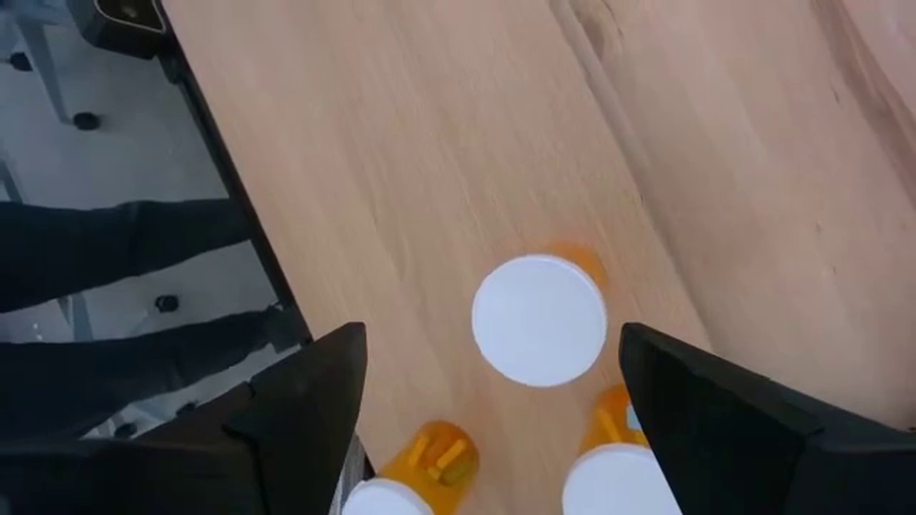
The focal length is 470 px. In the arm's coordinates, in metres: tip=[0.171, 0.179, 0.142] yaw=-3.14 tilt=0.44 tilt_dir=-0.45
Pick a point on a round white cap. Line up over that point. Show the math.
Round white cap: pixel (379, 495)
Where the gripper would land: (543, 295)
Gap right in the picture ≈ -0.064 m
Gap up in the picture ≈ -0.092 m
Picture right, in the arm's axes = (cos(yaw), sin(yaw)) = (cos(-3.14), sin(-3.14)) = (-1.000, -0.002)
Picture up, in the arm's axes = (-sin(yaw), cos(yaw)) = (0.002, -1.000)
Move = gap right · picture right + gap up · picture up = -0.064 · (-1.000, -0.002) + (-0.092) · (0.002, -1.000) = (0.064, 0.092) m
New position = tip + move = (0.171, 0.179) + (0.064, 0.092) = (0.235, 0.271) m
Distance to move = √(0.064² + 0.092²) = 0.112 m
Lined up already (within 0.02 m)? 0.112 ≥ 0.02, so no
